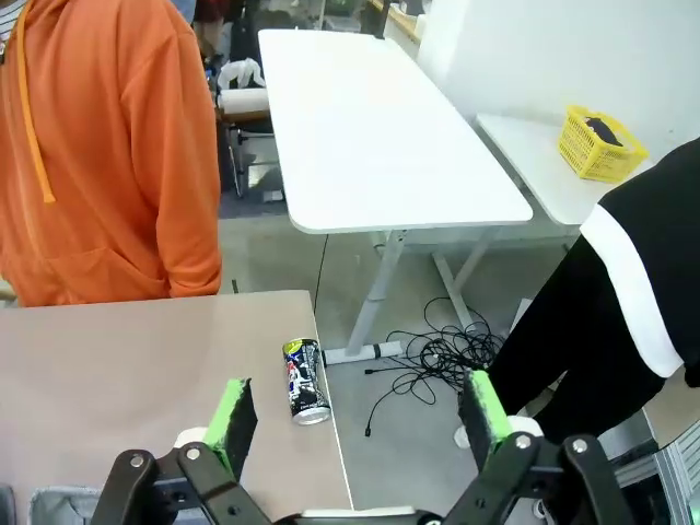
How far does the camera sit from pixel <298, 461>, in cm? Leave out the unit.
47.5

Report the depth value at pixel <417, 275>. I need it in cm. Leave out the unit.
186.3

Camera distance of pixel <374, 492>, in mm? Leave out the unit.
1201

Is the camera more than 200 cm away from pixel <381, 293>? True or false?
False.

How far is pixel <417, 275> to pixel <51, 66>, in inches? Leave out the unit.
67.1

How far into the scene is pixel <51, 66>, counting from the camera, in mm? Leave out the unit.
321

